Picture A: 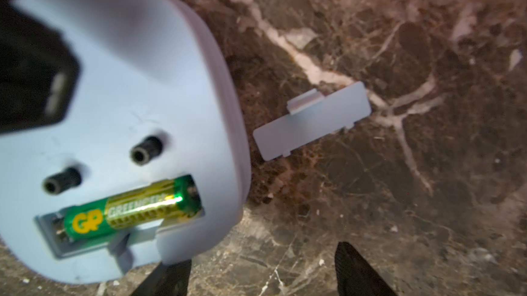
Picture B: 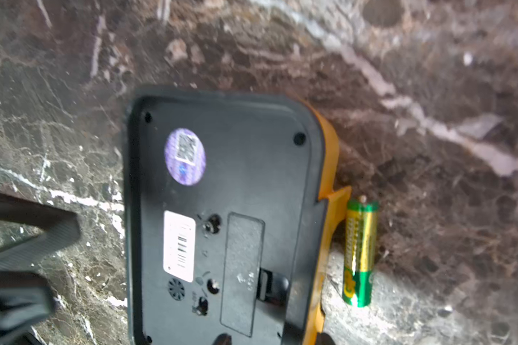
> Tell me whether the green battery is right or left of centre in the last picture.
Right.
